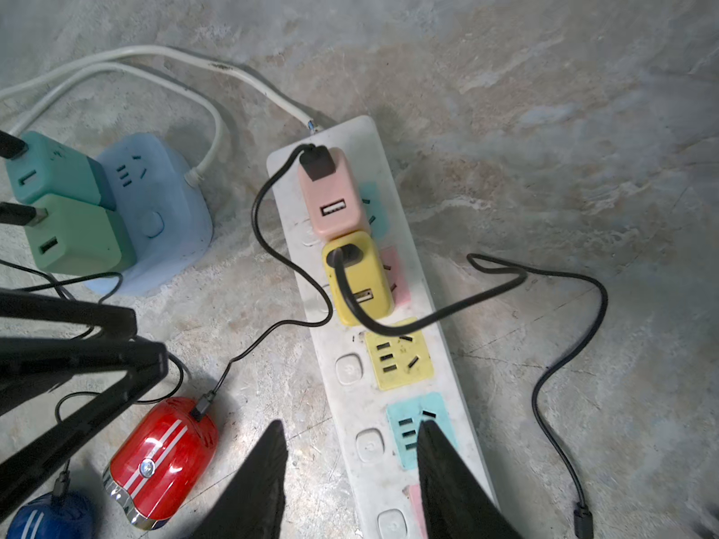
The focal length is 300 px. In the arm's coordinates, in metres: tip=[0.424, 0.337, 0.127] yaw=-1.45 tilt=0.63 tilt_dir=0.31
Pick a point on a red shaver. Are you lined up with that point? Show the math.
Red shaver: pixel (163, 462)
Going straight down, the gripper lands at: (367, 381)
Offset right in the picture ≈ -0.134 m
Offset up in the picture ≈ -0.053 m
Picture right, in the arm's axes = (cos(yaw), sin(yaw)) = (cos(-1.45), sin(-1.45)) = (0.121, -0.993)
Picture up, in the arm's axes = (-sin(yaw), cos(yaw)) = (0.993, 0.121)
Move = offset right · picture right + offset up · picture up = -0.134 · (0.121, -0.993) + (-0.053) · (0.993, 0.121) = (-0.069, 0.127) m
Target = tip + move = (0.424, 0.337) + (-0.069, 0.127) = (0.355, 0.464) m
Length of the move = √((-0.069)² + 0.127²) = 0.145 m
Lined up (within 0.02 m)? 0.145 ≥ 0.02, so no
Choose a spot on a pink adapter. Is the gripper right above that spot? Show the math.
Pink adapter: pixel (330, 195)
Going straight down, the gripper lands at: (367, 381)
Offset right in the picture ≈ -0.014 m
Offset up in the picture ≈ 0.090 m
Picture right, in the arm's axes = (cos(yaw), sin(yaw)) = (cos(-1.45), sin(-1.45)) = (0.121, -0.993)
Picture up, in the arm's axes = (-sin(yaw), cos(yaw)) = (0.993, 0.121)
Move = offset right · picture right + offset up · picture up = -0.014 · (0.121, -0.993) + 0.090 · (0.993, 0.121) = (0.088, 0.025) m
Target = tip + move = (0.424, 0.337) + (0.088, 0.025) = (0.512, 0.362) m
Length of the move = √(0.088² + 0.025²) = 0.091 m
Lined up (within 0.02 m)? 0.091 ≥ 0.02, so no
